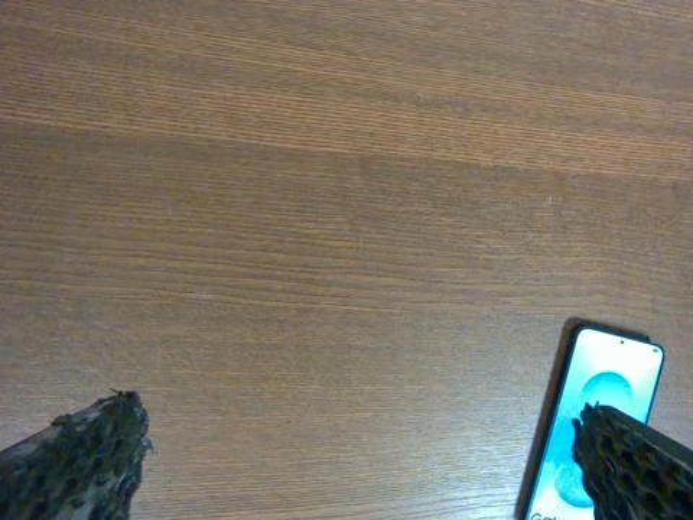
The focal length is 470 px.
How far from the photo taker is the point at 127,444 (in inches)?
3.60

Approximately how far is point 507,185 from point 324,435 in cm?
21.6

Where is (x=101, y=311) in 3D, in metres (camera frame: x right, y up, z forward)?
(-0.152, -0.032, 0.300)

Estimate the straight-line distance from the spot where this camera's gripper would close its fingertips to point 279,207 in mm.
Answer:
231

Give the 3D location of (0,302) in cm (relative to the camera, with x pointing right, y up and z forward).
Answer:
(-20.9, -2.6, 29.2)

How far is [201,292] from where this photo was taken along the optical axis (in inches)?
12.06

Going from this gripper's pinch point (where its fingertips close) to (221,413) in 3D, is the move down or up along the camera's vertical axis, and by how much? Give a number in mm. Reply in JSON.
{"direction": "down", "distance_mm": 67}

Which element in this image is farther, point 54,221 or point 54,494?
point 54,221

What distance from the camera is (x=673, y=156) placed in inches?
13.57

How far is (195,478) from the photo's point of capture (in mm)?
310

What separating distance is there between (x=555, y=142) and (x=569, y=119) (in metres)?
0.021

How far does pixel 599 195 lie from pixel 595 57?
0.102m

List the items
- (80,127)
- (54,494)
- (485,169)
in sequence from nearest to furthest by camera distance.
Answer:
(54,494), (80,127), (485,169)

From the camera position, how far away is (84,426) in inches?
3.16

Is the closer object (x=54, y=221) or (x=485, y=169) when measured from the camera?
(x=54, y=221)

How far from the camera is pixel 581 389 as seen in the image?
1.090ft

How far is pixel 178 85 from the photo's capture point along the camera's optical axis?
30.0 centimetres

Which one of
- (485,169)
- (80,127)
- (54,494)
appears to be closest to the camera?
(54,494)

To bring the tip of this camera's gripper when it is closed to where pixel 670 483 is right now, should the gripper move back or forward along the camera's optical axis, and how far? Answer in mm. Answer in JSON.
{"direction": "back", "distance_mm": 28}

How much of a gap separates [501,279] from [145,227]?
24.2 cm

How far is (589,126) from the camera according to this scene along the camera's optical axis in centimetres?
33.5

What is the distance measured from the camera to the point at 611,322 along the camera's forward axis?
343 mm

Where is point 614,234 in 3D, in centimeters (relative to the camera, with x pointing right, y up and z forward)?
(20.1, 1.9, 34.1)

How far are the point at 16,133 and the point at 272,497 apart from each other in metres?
0.280

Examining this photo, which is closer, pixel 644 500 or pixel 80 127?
pixel 644 500

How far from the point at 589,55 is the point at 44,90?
0.367 metres

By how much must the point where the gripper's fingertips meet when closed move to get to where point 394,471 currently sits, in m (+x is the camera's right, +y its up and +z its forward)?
(0.030, -0.114, 0.231)
